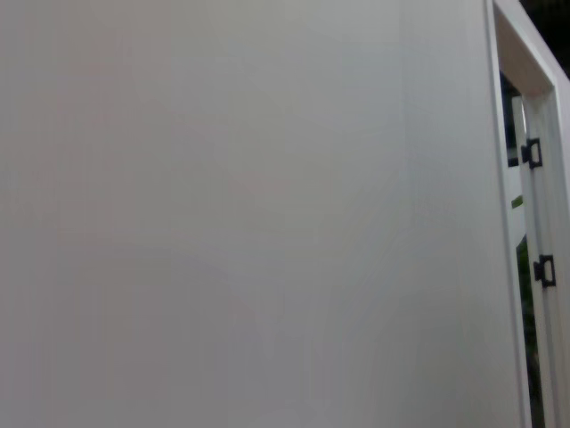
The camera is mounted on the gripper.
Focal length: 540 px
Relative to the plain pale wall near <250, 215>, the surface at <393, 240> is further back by 11.3 inches.
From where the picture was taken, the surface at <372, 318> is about 32.5 inches away.
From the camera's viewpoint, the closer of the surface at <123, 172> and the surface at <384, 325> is the surface at <123, 172>.
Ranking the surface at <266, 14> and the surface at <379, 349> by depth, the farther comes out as the surface at <379, 349>.
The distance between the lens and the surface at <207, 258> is 22.3 inches.
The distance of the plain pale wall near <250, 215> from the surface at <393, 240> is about 14.4 inches.
